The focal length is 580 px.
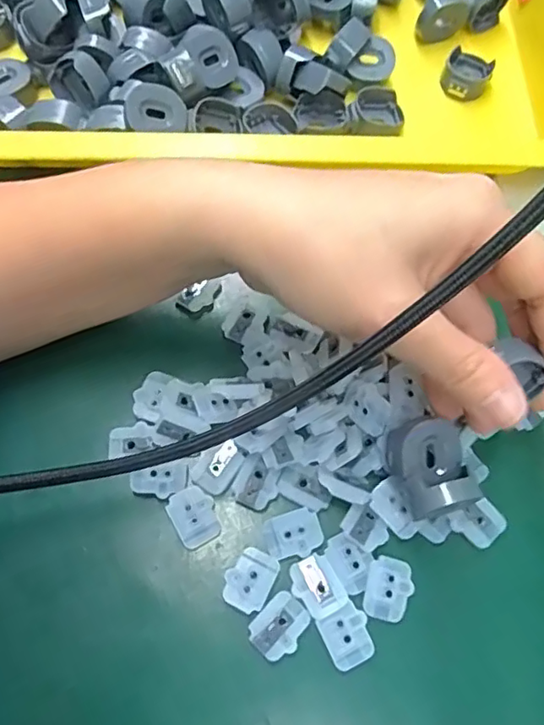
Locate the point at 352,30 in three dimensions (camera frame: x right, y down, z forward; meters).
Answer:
(0.041, -0.169, 0.296)

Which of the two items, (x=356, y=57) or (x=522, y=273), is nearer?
(x=522, y=273)

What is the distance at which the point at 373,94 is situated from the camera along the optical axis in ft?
0.978

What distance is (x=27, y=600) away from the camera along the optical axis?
0.708 feet

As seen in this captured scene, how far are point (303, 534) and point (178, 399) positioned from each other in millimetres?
74

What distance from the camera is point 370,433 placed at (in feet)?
0.756

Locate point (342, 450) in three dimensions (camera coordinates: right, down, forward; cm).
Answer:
(2.7, 3.4, 22.5)

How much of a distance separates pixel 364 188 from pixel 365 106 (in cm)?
14.1

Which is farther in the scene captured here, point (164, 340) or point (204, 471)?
point (164, 340)

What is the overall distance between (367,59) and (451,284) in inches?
7.91

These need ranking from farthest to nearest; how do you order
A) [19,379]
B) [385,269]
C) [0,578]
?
[19,379]
[0,578]
[385,269]

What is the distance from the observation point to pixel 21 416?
24.4 centimetres

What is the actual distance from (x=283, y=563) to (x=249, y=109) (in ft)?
0.708

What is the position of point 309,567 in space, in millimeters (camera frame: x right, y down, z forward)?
(14, 76, 217)

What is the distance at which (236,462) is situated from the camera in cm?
23.2

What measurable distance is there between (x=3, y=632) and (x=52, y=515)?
0.043 meters

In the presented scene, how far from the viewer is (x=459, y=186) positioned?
17.8 centimetres

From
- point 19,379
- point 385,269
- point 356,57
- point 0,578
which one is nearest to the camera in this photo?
point 385,269

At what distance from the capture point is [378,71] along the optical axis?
0.303 metres

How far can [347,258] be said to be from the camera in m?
0.172

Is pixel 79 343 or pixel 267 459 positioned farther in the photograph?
pixel 79 343

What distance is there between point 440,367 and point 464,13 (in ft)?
0.785

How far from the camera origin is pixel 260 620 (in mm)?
209
